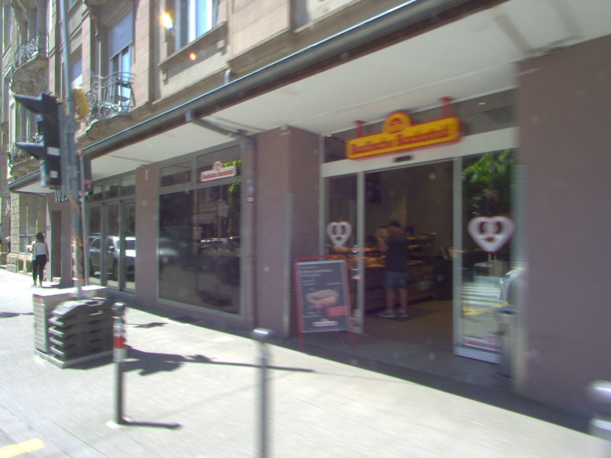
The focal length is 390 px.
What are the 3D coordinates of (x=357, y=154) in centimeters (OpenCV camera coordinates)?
(70, -97, 540)

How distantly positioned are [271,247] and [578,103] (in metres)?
3.87

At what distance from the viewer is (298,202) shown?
6.10 metres

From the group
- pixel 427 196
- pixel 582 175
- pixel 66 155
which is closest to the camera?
pixel 582 175

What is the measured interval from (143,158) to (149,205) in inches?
42.9

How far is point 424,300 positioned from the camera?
8786 mm

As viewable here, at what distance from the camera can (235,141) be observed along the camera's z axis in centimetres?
604

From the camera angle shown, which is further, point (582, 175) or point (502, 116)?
point (502, 116)

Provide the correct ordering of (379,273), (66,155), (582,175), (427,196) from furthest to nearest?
(427,196), (379,273), (66,155), (582,175)

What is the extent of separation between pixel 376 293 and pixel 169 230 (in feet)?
14.0

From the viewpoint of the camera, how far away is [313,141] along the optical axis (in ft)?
20.9

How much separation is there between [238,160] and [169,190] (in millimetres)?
2412

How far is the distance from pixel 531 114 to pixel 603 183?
79 cm

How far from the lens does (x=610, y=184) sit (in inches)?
125

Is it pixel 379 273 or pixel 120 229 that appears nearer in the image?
pixel 379 273

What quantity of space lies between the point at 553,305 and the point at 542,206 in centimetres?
81

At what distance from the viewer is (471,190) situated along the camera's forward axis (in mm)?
14406

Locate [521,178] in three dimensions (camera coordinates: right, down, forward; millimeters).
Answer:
(1911, -426, 3587)

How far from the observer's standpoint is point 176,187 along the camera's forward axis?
7617mm

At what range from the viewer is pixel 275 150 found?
577 centimetres

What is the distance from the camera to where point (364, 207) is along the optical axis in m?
12.6

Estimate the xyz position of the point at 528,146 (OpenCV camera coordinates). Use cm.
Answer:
(195, -69, 354)

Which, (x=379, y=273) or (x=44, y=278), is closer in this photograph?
(x=379, y=273)
